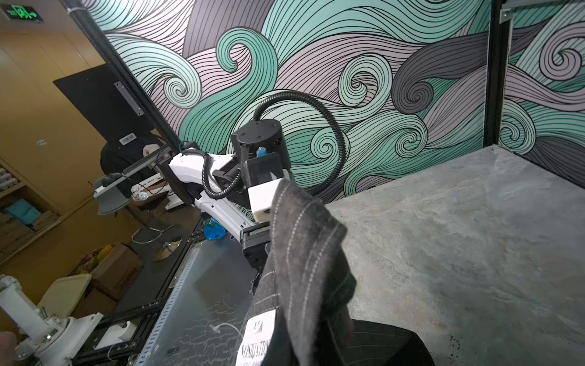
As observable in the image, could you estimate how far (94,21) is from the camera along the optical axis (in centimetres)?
55.0

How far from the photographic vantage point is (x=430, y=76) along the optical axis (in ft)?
2.11

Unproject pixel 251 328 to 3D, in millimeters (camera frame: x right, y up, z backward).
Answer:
(-16, -46, -68)

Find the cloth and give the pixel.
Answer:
(304, 253)

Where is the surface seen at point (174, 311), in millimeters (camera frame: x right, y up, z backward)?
(-423, -413, -689)

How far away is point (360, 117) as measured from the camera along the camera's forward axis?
703 mm

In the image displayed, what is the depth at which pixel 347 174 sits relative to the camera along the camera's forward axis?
0.81 metres

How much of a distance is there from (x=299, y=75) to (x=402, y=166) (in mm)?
499

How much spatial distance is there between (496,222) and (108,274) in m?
2.90

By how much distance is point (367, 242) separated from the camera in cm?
60.1

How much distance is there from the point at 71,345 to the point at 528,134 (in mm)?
1552

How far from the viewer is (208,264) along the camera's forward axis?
80.6cm

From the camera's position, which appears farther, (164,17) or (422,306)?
(164,17)

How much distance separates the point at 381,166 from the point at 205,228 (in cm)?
76.1

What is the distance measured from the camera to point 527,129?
599 mm

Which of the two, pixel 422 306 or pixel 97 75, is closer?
pixel 422 306

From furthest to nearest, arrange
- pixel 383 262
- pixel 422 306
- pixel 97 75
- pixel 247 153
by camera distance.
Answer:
pixel 97 75 → pixel 383 262 → pixel 422 306 → pixel 247 153

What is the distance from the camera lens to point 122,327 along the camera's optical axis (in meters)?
0.70
